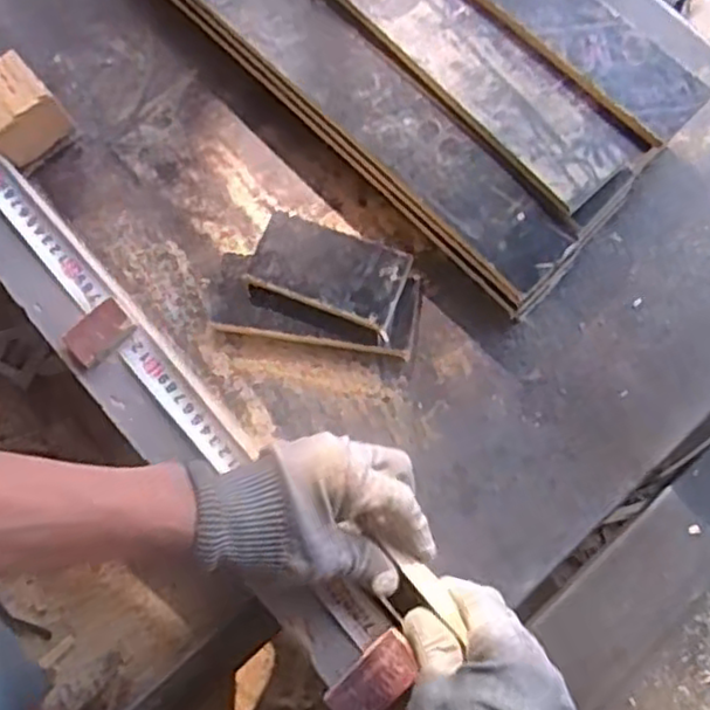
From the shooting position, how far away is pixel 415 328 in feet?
2.012

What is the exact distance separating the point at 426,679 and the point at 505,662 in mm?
50

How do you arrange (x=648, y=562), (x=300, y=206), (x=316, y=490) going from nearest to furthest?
1. (x=316, y=490)
2. (x=648, y=562)
3. (x=300, y=206)

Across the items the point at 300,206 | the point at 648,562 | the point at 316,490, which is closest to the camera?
the point at 316,490

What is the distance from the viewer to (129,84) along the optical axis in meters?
0.693

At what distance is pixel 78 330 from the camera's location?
0.569 meters

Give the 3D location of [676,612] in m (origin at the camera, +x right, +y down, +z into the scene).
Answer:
(0.229, 0.183, 0.563)

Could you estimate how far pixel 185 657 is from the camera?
2.050 feet

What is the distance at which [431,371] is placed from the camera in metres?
0.614

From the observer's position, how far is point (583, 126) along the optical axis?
1.910 feet

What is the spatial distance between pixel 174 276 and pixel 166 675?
1.005 feet

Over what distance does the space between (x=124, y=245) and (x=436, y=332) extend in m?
0.266

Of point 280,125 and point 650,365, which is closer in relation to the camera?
point 650,365

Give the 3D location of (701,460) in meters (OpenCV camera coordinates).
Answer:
(0.255, 0.077, 0.577)

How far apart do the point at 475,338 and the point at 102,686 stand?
0.395m

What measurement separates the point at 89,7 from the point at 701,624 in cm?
70.6

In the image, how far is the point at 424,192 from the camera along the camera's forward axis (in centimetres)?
58.8

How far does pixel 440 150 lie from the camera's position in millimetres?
593

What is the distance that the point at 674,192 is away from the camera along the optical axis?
622mm

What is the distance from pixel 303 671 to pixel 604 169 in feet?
3.095

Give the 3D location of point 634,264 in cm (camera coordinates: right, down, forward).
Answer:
(22.0, -7.1, 61.4)

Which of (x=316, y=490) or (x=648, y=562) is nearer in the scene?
(x=316, y=490)
